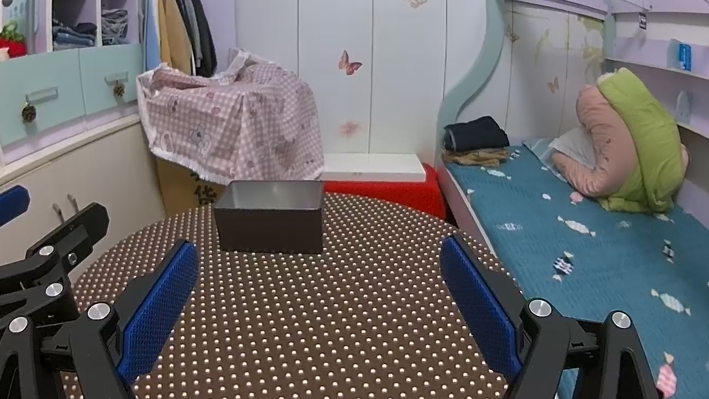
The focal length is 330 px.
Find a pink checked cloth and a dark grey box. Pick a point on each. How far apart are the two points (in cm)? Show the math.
Pink checked cloth: at (246, 121), depth ≈ 106.2 cm
Dark grey box: at (261, 216), depth ≈ 41.0 cm
Difference across the image ≈ 25.1 cm
Depth difference = 106.2 - 41.0 = 65.2 cm
Distance = √(difference across the image² + depth difference²) = √(25.1² + 65.2²) = 69.9 cm
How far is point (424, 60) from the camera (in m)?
1.641
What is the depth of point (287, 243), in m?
0.422
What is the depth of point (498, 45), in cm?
150.9
